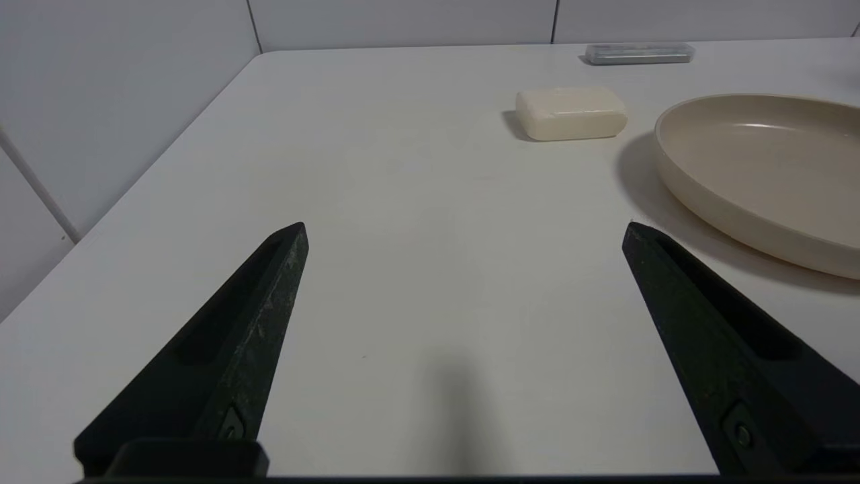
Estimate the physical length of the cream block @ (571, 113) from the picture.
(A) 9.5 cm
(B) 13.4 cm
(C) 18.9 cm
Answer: (A) 9.5 cm
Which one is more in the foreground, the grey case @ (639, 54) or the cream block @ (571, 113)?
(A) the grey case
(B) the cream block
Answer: (B) the cream block
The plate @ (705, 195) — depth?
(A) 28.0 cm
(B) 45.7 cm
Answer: (A) 28.0 cm
